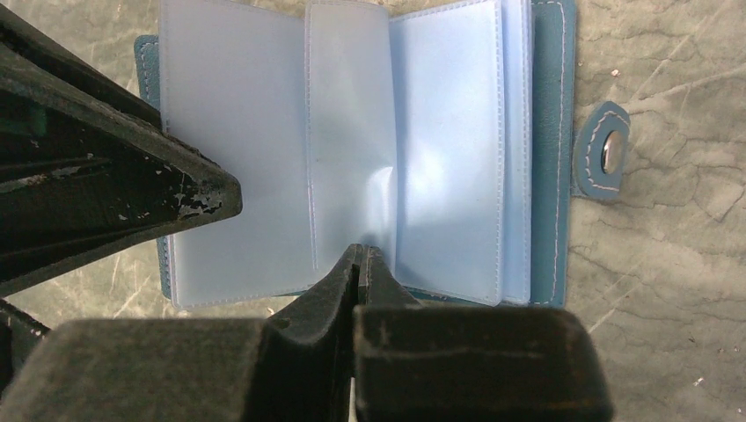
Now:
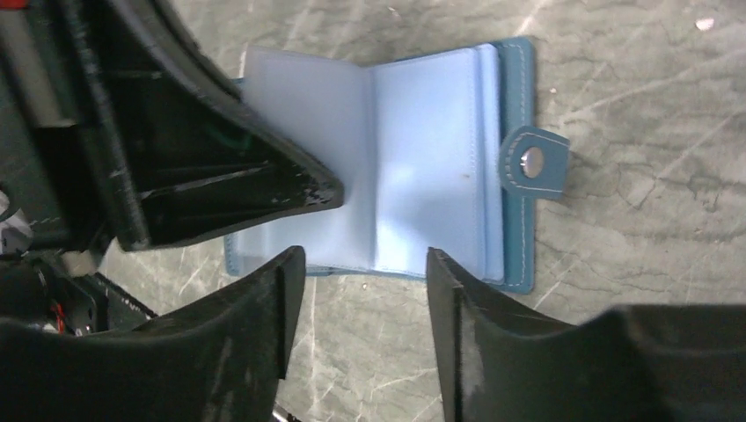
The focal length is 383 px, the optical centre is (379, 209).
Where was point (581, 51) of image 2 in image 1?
[655, 22]
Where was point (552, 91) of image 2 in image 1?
[614, 74]
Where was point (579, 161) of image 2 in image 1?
[646, 162]
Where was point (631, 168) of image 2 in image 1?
[713, 171]
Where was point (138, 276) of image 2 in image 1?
[53, 301]
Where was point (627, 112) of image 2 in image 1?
[712, 102]
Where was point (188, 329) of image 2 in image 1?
on the gripper
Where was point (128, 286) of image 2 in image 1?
[39, 313]
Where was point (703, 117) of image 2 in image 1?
out of view
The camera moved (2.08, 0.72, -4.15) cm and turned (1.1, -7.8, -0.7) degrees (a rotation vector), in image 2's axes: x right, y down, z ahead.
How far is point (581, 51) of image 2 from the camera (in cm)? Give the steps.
In image 1: (655, 22)
Lens distortion: small
With the camera's turn undone = (655, 22) rotated by (-1.1, 7.8, 0.7) degrees = (743, 13)
Parallax in x = 743 - 581 = 162 px
Pixels from centre = 743 - 379 = 364 px
Depth = (focal length * move right - pixels from centre * move ahead) / parallax = (383 * 2.08 - 364 * (-4.15)) / 162 = (796.64 - (-1510.6)) / 162 = 2307.24 / 162 = 14.2 cm
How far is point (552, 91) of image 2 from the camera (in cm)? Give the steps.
In image 1: (614, 74)
Lens distortion: small
With the camera's turn undone = (614, 74) rotated by (-1.1, 7.8, 0.7) degrees = (693, 72)
Parallax in x = 693 - 552 = 141 px
Pixels from centre = 693 - 379 = 314 px
Depth = (focal length * move right - pixels from centre * move ahead) / parallax = (383 * 2.08 - 314 * (-4.15)) / 141 = (796.64 - (-1303.1)) / 141 = 2099.74 / 141 = 14.9 cm
